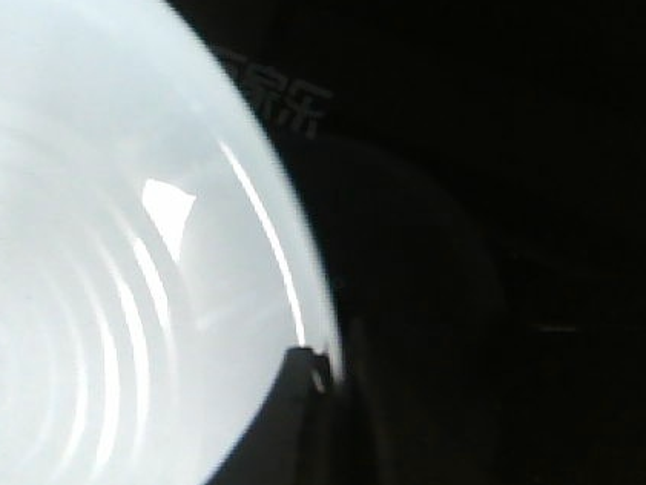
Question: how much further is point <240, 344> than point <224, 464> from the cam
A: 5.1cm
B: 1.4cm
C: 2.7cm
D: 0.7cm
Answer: A: 5.1cm

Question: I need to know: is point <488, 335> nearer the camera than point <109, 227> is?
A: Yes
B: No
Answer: B: No

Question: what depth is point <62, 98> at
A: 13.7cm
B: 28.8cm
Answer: A: 13.7cm

